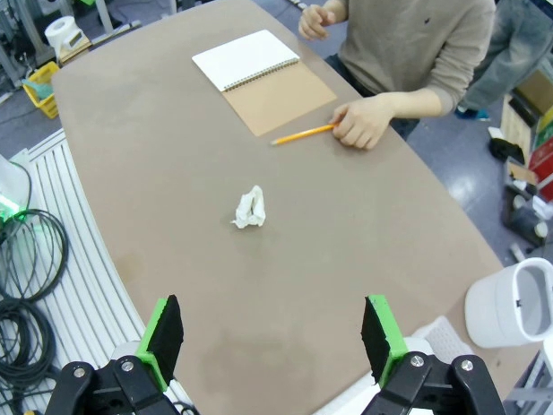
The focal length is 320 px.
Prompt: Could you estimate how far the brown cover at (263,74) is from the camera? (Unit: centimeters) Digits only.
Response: 68.1

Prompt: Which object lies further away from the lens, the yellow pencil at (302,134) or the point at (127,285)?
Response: yellow pencil at (302,134)

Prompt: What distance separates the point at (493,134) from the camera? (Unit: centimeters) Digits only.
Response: 185.9

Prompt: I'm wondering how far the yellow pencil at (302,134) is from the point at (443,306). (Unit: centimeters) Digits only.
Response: 41.0

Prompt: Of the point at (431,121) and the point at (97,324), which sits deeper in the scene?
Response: point at (431,121)

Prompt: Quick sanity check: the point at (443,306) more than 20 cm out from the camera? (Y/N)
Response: Y

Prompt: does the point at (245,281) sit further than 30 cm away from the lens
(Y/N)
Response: Y

